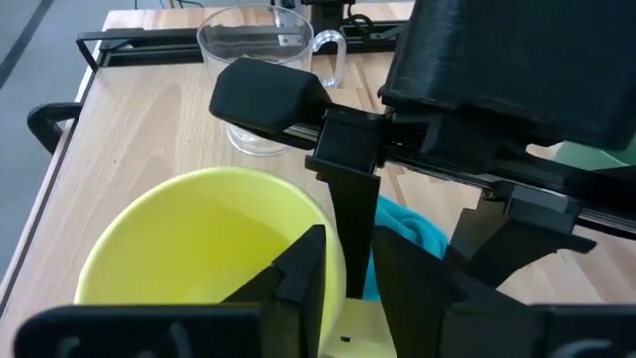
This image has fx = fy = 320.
If you stood opposite the camera facing the lens, which side is the yellow mug near (206, 229) on, left or right? right
To grab the yellow mug near (206, 229), should the gripper move toward the right or left side of the image? left
